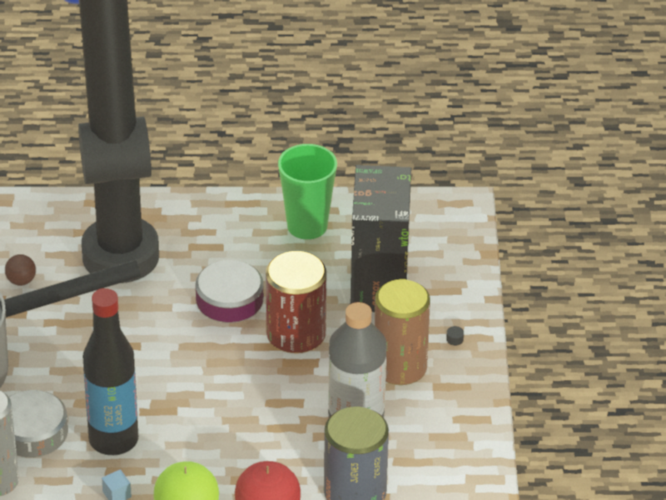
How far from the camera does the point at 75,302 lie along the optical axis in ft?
11.445

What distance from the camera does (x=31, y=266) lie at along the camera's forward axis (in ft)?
11.450

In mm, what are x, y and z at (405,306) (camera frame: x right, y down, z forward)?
(87, 67, 3315)

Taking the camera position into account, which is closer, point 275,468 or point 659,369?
point 275,468

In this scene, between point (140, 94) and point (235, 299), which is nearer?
point (235, 299)

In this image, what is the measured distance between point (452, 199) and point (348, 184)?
1339 millimetres

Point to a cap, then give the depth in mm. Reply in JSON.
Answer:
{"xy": [454, 335], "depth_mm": 3435}

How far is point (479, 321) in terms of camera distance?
347.2cm

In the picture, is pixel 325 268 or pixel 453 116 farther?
pixel 453 116

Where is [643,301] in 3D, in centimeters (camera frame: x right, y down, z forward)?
(52.9, 8.7, 475.8)

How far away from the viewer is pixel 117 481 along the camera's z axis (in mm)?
3237

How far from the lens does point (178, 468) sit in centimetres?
319.3

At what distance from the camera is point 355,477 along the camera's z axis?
3189 millimetres

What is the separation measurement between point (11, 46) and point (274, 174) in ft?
2.019

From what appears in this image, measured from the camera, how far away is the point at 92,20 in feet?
10.838

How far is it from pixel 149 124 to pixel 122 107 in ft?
5.642

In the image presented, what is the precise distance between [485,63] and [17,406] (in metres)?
2.092

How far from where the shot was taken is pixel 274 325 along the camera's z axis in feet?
11.167
